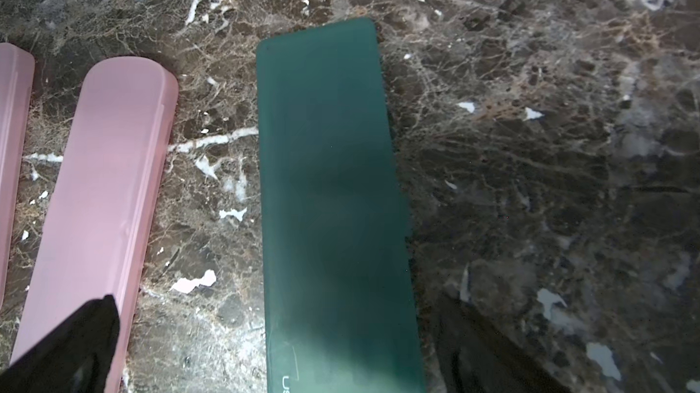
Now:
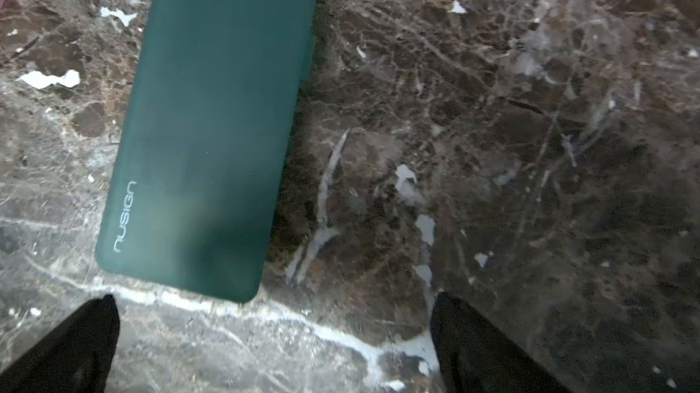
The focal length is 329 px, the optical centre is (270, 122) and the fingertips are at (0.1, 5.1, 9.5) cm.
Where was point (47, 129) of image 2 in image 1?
[200, 328]
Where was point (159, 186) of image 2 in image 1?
[308, 375]
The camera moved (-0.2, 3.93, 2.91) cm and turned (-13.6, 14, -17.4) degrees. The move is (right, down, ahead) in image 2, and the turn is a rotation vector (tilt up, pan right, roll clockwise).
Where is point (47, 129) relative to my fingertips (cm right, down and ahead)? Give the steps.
In image 1: (200, 328)
Lens distortion: small, but non-square pixels can throw off triangulation
Depth by eye ≈ 16.4 cm
Right of the camera = (x - centre x) * depth / focal length = (47 - 270) * 16.4 / 329 = -11.1 cm
Down from the camera = (y - centre y) * depth / focal length = (129 - 122) * 16.4 / 329 = 0.3 cm
Offset = (right, down, depth) - fingertips = (-11.1, 0.3, 16.4) - (0.1, 5.1, 9.5) = (-11.2, -4.8, 6.9) cm
Between the fingers? no
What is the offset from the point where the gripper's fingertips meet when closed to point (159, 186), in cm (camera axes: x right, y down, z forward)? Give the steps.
In image 1: (308, 375)
Lens distortion: small, but non-square pixels can throw off triangulation
Depth by eye ≈ 13.2 cm
Right of the camera ≈ -4.5 cm
Down from the camera ≈ 2.4 cm
Offset = (right, down, depth) - fingertips = (-4.5, 2.4, 13.2) - (0.1, 5.1, 9.5) = (-4.6, -2.7, 3.7) cm
Between the fingers? no
